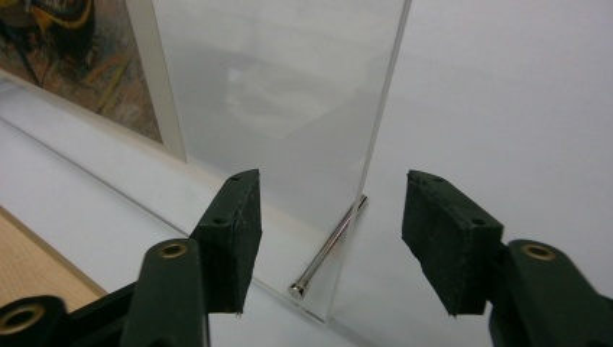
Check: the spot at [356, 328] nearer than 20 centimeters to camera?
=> Yes
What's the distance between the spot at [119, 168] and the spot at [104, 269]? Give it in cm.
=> That's roughly 7.0 centimeters.
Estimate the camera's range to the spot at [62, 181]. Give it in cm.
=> 19.8 centimeters from the camera.
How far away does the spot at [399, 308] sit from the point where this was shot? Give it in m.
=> Estimated at 0.140 meters.
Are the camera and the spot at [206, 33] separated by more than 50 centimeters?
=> No
